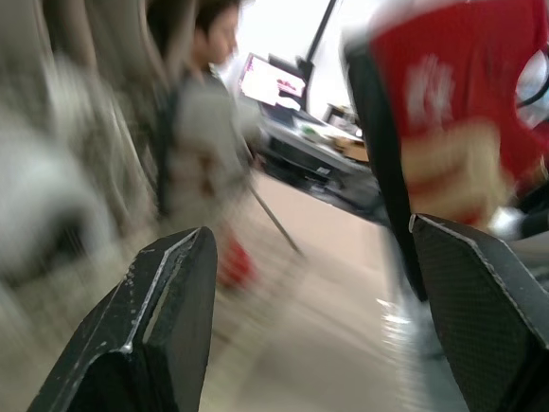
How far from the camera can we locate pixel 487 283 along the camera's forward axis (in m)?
0.065

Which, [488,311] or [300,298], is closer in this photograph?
[488,311]

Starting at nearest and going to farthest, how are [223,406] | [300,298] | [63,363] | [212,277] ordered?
[63,363] < [212,277] < [223,406] < [300,298]

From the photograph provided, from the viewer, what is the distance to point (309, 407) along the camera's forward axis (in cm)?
29.9

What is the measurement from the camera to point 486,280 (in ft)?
0.215

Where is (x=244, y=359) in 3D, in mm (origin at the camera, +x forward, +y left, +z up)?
(315, 25, -131)

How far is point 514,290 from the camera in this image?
2.40 inches

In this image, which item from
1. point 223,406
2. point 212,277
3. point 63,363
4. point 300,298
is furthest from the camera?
point 300,298

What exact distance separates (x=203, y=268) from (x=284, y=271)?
395 mm

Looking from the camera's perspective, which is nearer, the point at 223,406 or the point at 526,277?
the point at 526,277

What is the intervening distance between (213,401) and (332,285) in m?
0.257

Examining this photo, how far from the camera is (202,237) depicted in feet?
0.275

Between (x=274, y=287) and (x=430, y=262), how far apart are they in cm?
35.0

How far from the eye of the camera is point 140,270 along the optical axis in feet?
0.225

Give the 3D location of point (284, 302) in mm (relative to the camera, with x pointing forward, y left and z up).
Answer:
(415, -11, -108)

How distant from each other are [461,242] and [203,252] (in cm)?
5.4

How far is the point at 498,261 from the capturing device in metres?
0.067

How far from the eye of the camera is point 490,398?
0.211ft

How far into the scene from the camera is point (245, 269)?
16.62 inches

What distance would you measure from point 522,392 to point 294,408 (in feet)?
0.884

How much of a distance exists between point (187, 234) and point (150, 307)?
0.083ft

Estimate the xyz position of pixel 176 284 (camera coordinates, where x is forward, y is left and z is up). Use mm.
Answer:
(66, 17, -14)

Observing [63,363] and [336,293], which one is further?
[336,293]
